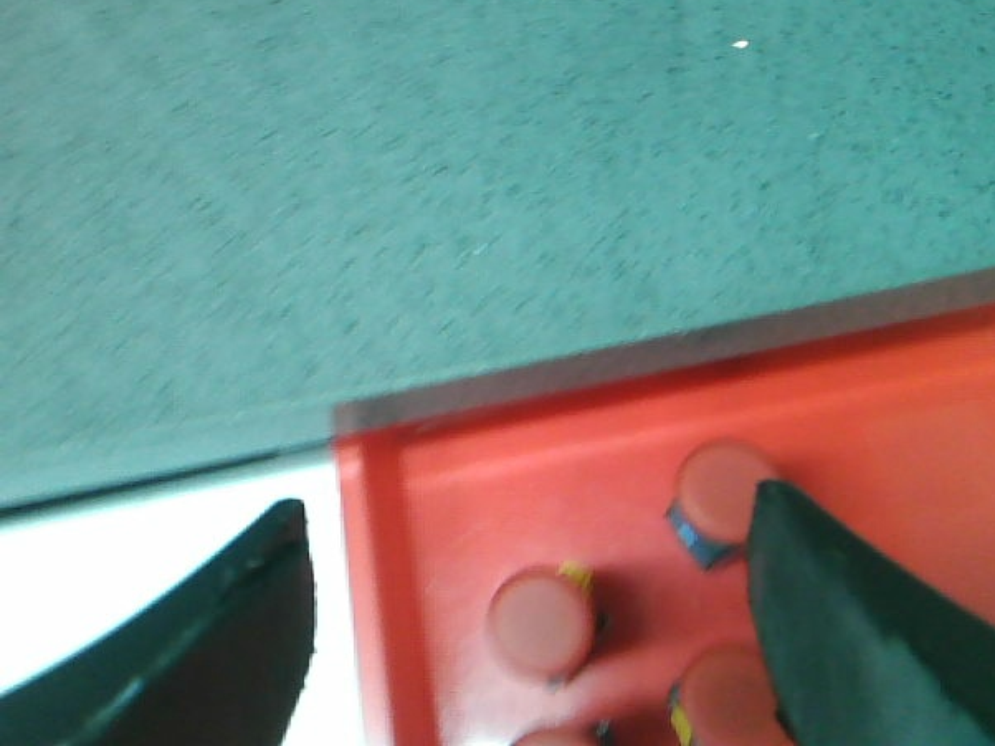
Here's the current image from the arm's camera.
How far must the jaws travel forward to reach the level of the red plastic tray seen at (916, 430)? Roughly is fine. 22 cm.
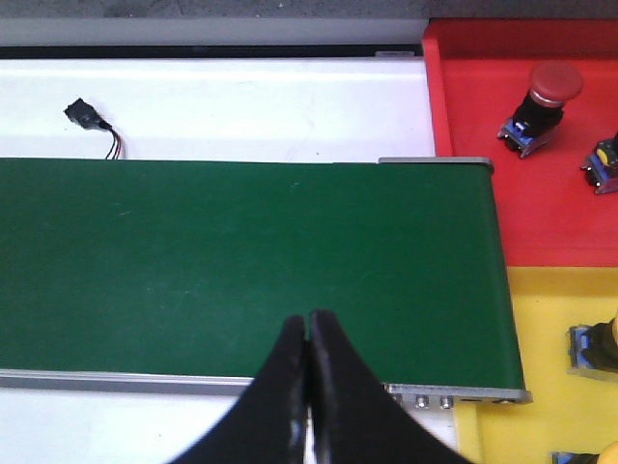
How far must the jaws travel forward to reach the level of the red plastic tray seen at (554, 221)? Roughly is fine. 24 cm.
